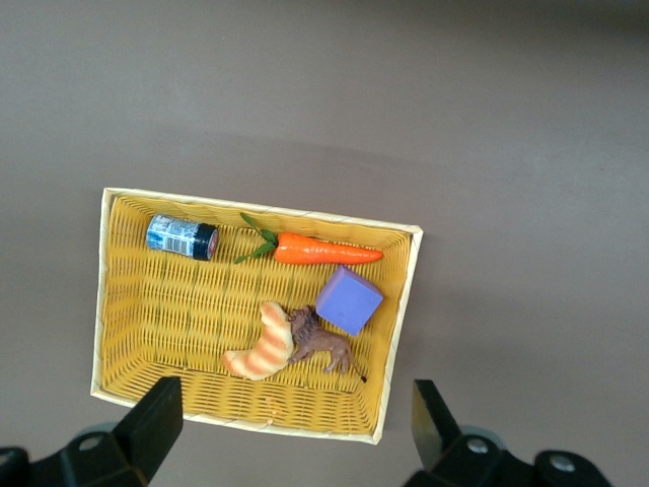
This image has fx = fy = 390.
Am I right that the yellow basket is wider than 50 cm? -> no
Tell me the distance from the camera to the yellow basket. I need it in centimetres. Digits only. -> 53.8
